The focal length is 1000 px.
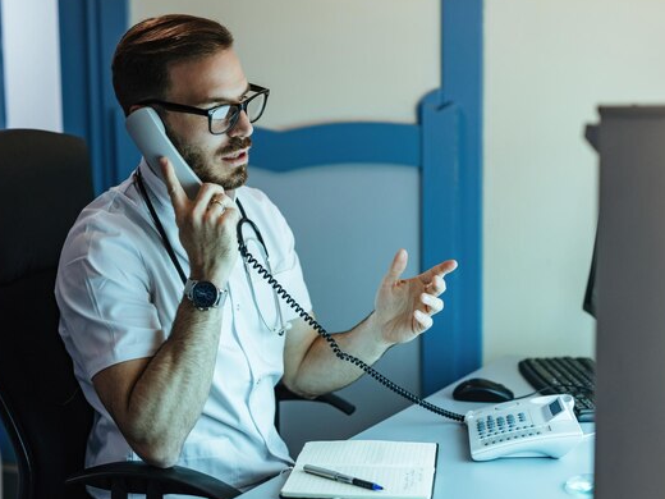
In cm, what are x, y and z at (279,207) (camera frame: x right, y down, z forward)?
(-13, -10, 236)

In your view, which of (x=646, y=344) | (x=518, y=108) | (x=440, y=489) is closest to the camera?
(x=646, y=344)

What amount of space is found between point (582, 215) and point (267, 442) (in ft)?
2.87

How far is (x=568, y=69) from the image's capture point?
6.91 ft

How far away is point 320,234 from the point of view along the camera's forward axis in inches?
92.0

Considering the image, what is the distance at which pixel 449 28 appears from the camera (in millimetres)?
2172

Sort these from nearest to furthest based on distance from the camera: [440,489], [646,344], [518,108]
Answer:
[646,344]
[440,489]
[518,108]

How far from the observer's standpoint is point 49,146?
67.5 inches

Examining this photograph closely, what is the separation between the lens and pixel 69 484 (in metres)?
1.48

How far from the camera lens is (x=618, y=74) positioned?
207 cm

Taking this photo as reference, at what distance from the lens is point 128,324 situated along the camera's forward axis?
1489mm

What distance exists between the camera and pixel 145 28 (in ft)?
5.49

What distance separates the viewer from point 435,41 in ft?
7.22

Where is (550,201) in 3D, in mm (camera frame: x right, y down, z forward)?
(468, -103, 2155)

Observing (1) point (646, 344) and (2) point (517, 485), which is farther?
(2) point (517, 485)

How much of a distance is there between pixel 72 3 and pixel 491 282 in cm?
125

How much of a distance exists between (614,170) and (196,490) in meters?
0.90

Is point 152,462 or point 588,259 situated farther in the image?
point 588,259

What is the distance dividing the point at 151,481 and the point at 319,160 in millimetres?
1062

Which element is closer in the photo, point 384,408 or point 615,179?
point 615,179

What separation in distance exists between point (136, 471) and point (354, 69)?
116 cm

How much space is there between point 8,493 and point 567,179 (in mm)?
1801

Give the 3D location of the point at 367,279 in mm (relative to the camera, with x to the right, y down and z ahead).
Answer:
(81, 69, 2312)
